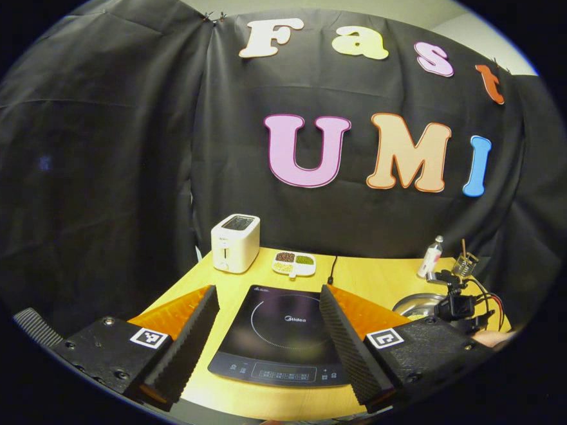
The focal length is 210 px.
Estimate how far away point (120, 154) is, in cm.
50.5
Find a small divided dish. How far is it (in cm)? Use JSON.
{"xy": [295, 263], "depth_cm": 70.9}
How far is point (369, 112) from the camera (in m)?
0.632
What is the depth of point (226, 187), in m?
0.842
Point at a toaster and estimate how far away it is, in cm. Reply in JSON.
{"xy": [235, 242], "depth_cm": 61.6}
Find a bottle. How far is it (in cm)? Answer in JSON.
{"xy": [430, 257], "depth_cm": 53.4}
